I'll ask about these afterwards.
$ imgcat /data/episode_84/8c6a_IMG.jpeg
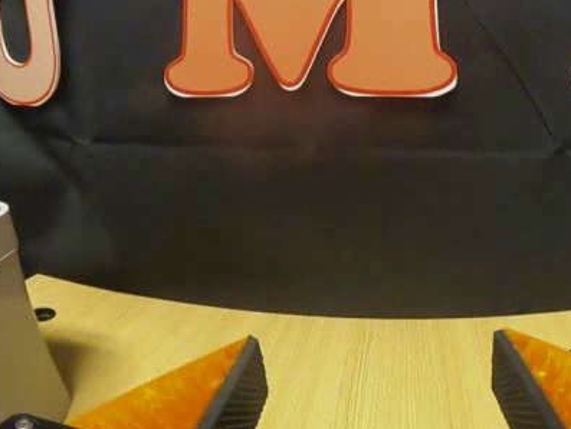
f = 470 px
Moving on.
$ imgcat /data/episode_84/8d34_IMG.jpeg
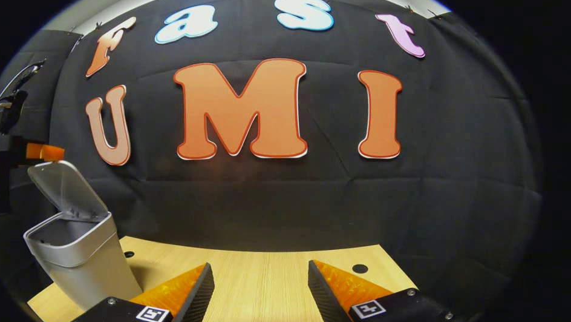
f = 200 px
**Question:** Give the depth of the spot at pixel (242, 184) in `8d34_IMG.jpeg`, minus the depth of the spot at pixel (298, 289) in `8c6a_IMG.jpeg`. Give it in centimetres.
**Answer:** -13.9 centimetres

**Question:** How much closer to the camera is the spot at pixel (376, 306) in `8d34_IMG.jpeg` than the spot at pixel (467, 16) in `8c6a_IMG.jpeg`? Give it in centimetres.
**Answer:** 38.1 centimetres

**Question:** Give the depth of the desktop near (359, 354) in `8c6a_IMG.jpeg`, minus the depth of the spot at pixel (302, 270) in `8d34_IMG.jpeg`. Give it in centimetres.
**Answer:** 8.9 centimetres

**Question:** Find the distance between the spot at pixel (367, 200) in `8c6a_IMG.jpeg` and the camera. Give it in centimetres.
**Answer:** 57.5 centimetres

